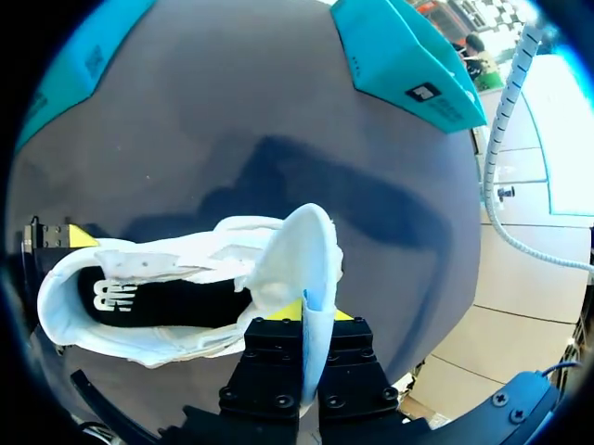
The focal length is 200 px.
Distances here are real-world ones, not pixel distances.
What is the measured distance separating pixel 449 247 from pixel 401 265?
0.218 meters

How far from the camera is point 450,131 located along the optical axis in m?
0.385

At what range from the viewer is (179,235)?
16.3 cm

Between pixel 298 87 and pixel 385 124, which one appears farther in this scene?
pixel 385 124

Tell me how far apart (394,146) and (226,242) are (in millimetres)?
300

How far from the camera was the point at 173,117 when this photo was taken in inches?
5.83

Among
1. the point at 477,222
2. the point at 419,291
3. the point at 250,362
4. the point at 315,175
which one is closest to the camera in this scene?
the point at 250,362

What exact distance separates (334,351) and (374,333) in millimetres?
271

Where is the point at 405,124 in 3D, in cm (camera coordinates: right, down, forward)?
(18.5, -20.2, 31.0)

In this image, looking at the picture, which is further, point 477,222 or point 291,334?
point 477,222

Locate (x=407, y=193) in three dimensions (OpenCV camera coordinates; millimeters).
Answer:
(171, -61, 308)

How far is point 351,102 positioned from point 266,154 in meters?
0.165

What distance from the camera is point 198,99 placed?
0.520 feet

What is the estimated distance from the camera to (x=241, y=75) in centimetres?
17.8

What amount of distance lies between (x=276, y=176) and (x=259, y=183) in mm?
20

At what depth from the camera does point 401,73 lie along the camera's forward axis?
0.197 metres

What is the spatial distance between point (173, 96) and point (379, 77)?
282 mm

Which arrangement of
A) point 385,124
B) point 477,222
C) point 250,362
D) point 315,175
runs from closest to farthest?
1. point 250,362
2. point 315,175
3. point 385,124
4. point 477,222

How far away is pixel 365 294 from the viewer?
0.270 meters

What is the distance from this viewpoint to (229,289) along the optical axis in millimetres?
161

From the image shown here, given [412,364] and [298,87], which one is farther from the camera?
[412,364]

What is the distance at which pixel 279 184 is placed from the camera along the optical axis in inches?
8.19

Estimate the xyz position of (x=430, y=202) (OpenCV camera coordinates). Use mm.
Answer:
(247, -52, 345)
